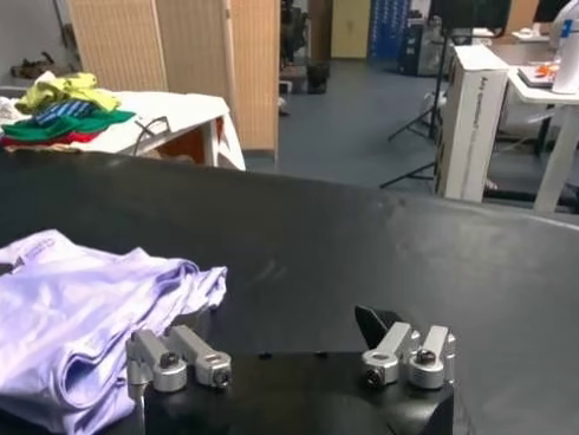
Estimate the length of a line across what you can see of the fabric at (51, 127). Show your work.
True size ≈ 31.2 cm
Edges: (5, 134), (132, 116)
Size in pixels = √((132 − 5)² + (134 − 116)²) = 128 px
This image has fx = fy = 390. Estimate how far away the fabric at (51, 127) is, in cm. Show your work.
Depth = focal length × true size / size in pixels = 390 × 31.2 / 128 = 95.1 cm
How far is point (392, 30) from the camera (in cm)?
707.8
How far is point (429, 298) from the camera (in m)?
0.41
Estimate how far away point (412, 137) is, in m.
3.30
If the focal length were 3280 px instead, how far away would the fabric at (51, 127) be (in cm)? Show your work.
Depth = focal length × true size / size in pixels = 3280 × 31.2 / 128 = 799.5 cm
